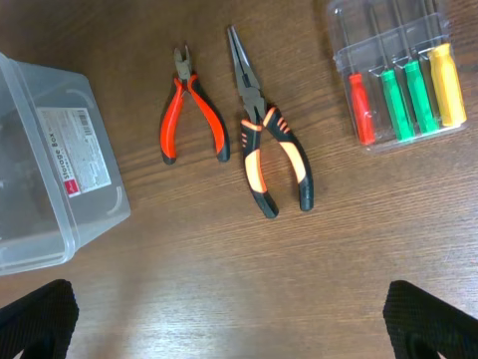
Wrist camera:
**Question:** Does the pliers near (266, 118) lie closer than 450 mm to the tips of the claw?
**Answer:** Yes.

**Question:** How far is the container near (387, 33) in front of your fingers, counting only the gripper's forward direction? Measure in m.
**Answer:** Around 0.17 m.

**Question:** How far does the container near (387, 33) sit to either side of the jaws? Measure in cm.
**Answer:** Right: 11 cm.

